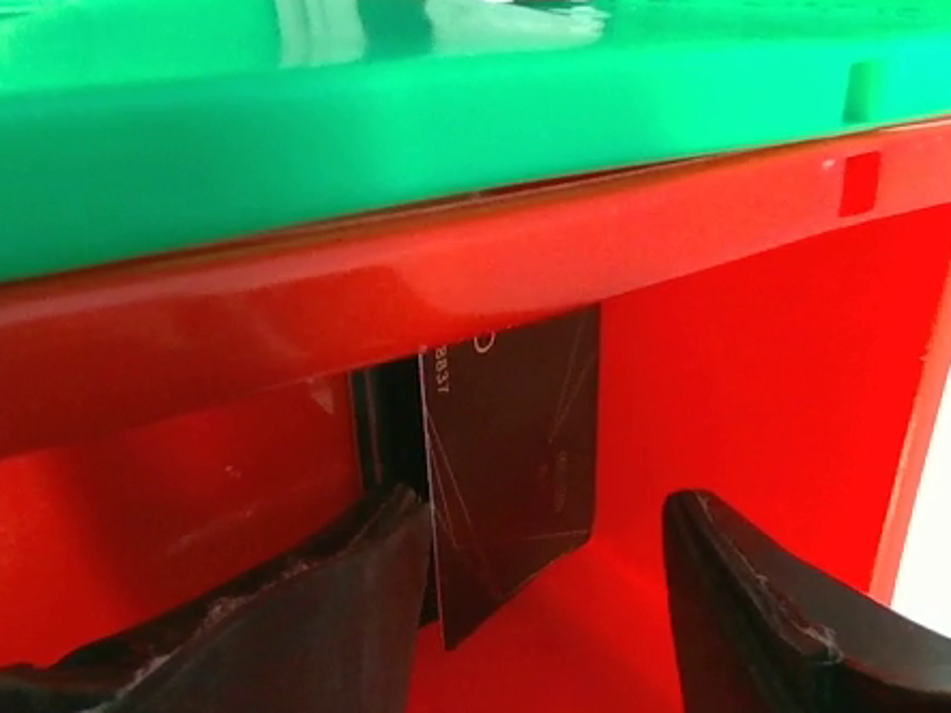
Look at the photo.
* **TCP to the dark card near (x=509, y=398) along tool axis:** 2.2 centimeters.
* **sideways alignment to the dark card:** Left by 0.8 centimeters.
